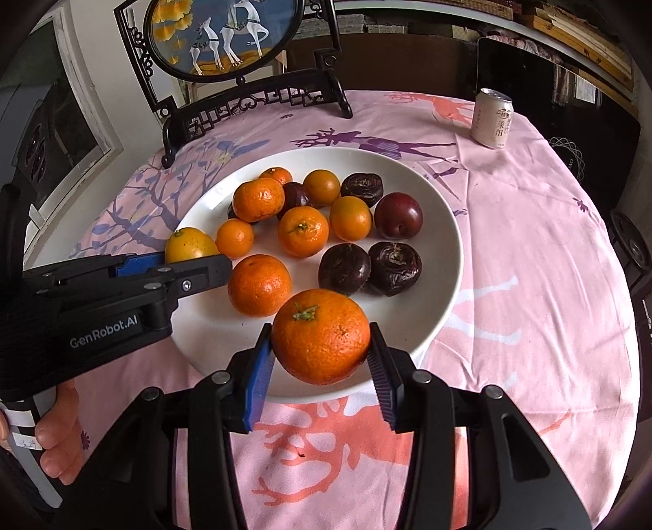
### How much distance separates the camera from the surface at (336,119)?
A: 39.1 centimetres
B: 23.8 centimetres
A: 39.1 centimetres

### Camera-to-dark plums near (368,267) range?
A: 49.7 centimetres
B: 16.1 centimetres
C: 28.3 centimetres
B: 16.1 centimetres

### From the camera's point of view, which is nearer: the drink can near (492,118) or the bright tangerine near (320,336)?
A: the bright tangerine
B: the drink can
A: the bright tangerine

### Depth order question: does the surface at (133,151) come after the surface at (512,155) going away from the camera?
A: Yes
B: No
A: Yes

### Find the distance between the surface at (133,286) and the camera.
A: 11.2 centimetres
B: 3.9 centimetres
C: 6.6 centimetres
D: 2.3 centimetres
C: 6.6 centimetres

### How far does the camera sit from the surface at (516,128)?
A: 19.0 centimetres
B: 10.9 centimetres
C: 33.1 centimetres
C: 33.1 centimetres

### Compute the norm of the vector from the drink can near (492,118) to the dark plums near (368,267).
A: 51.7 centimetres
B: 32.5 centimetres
B: 32.5 centimetres

